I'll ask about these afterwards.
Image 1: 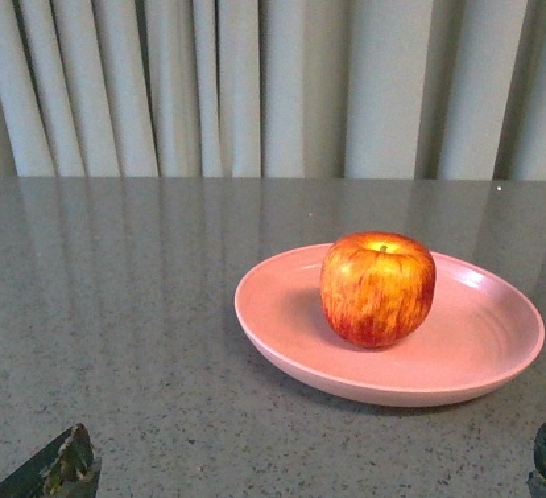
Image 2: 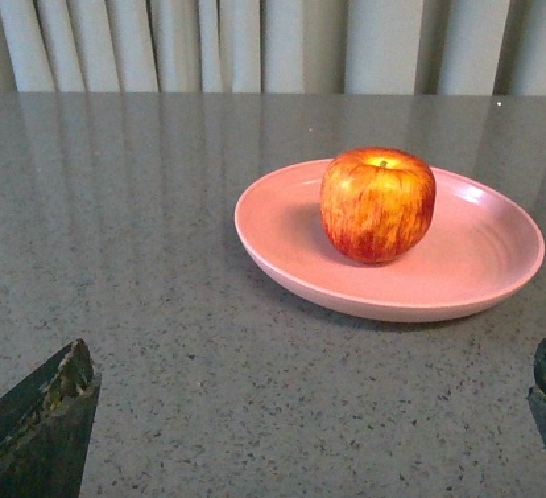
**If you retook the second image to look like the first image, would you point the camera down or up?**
up

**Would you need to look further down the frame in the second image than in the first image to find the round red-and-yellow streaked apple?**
no

